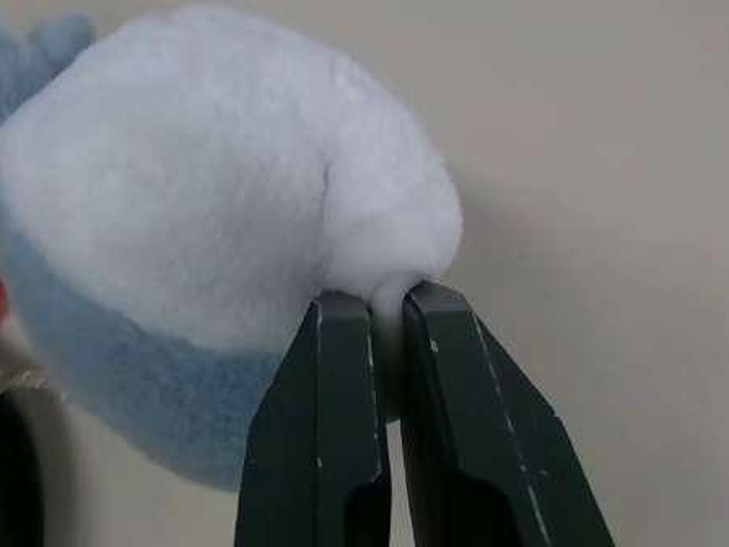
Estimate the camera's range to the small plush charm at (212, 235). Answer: I'd estimate 3.9 in.
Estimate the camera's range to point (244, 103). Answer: I'd estimate 4.2 in.
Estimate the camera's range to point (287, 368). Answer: I'd estimate 2.9 in.
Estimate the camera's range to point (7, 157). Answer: I'd estimate 4.3 in.
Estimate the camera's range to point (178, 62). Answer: I'd estimate 4.3 in.
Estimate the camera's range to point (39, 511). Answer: I'd estimate 6.5 in.
